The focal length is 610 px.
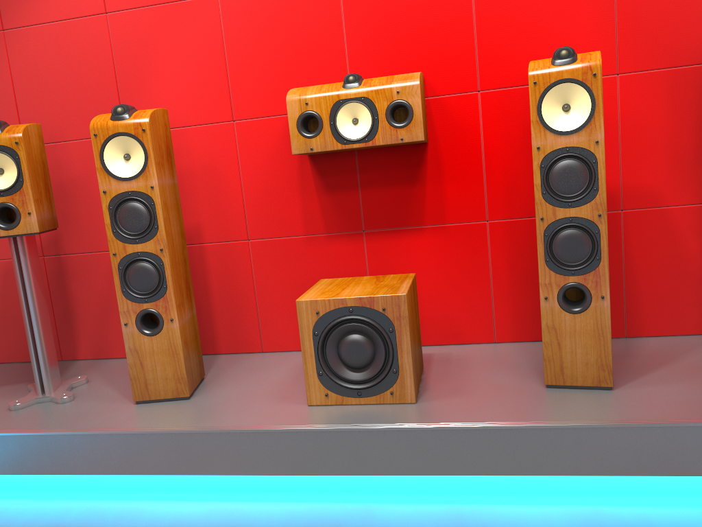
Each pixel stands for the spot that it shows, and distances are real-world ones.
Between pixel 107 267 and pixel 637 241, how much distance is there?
7.34ft

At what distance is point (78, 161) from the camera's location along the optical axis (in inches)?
106

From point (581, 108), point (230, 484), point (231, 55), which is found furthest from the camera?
point (231, 55)

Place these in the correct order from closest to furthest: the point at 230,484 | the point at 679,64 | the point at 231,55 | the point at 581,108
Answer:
the point at 581,108
the point at 230,484
the point at 679,64
the point at 231,55

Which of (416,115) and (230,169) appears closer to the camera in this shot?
(416,115)

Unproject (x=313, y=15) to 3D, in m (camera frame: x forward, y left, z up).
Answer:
(2.39, 0.15, 0.98)

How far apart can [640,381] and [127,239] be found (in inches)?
69.4

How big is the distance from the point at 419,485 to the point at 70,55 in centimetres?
224

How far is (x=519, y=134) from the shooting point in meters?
2.33

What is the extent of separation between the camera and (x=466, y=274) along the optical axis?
2.45 m

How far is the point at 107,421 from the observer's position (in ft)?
6.74

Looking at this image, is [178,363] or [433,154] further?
[433,154]

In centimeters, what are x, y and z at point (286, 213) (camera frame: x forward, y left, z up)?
(255, 27, 21)

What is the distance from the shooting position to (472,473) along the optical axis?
1759 mm

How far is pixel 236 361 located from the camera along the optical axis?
8.48 feet

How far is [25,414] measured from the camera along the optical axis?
2201 mm

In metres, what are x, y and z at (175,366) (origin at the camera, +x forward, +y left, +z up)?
(2.16, 0.62, -0.37)

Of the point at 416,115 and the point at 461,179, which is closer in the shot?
the point at 416,115

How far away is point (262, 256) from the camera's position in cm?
260

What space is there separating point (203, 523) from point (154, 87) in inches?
68.2

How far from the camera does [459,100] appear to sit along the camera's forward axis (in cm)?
235

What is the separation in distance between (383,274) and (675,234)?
3.68 ft

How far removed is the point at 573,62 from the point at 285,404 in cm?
140
